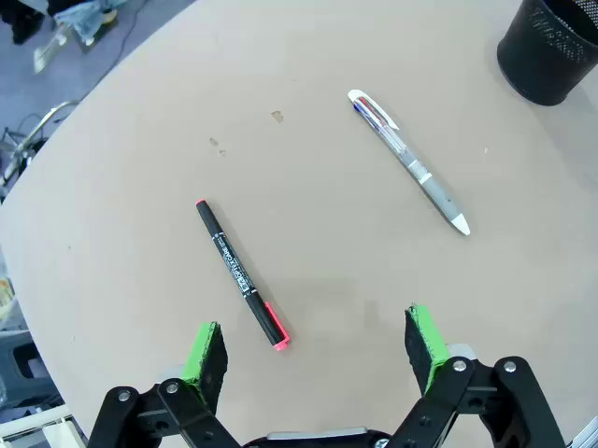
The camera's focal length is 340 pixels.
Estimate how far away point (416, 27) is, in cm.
25.5
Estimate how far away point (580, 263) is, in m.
0.210
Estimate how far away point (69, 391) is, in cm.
27.7
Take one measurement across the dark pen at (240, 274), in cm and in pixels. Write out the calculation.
True span ≈ 13.1 cm
Edge pixels: (197, 202), (285, 348)
Apparent span = √((285 − 197)² + (348 − 202)²) = 170 px
